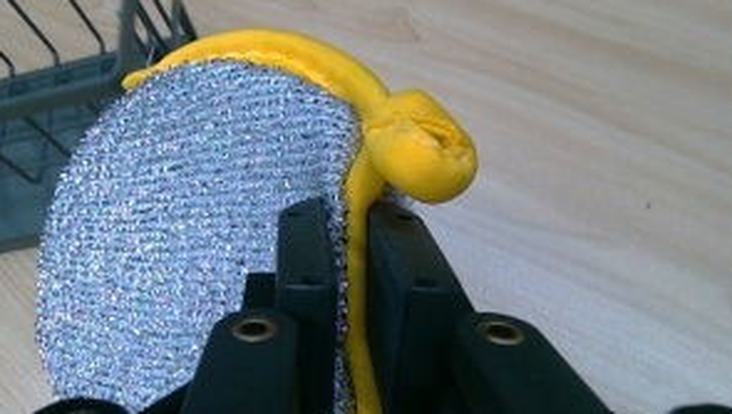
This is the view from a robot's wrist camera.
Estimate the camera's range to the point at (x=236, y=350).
About 6.6 centimeters

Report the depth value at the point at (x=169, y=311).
About 11.5 centimeters

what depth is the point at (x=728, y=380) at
About 21.8 centimeters

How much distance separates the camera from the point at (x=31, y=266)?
About 26.9 centimeters

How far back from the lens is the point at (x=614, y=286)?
About 23.8 centimeters

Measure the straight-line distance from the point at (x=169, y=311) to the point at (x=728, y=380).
About 21.1 centimeters

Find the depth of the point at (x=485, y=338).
About 7.3 centimeters

